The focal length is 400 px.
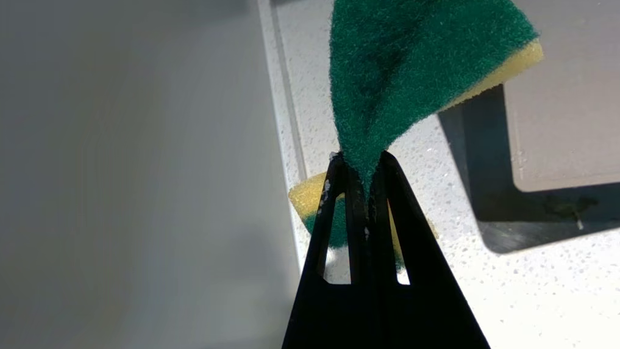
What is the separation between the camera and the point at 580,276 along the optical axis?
33.8cm

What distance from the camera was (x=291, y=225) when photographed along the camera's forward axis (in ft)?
1.349

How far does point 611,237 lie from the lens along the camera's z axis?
0.345 metres

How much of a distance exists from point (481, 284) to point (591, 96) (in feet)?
0.680

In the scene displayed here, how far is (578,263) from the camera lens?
13.49 inches

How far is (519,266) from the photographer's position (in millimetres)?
354

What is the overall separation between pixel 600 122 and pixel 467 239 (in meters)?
0.165

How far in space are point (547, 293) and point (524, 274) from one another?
0.078 ft

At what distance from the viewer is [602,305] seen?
32.5cm

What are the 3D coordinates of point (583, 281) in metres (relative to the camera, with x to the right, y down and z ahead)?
(0.245, 0.096, 0.336)

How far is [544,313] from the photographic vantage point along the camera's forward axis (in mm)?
333

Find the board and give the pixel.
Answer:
[614, 76]

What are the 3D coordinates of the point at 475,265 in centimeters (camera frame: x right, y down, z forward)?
(15.8, 8.6, 36.3)

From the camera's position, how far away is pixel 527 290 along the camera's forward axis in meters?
0.344
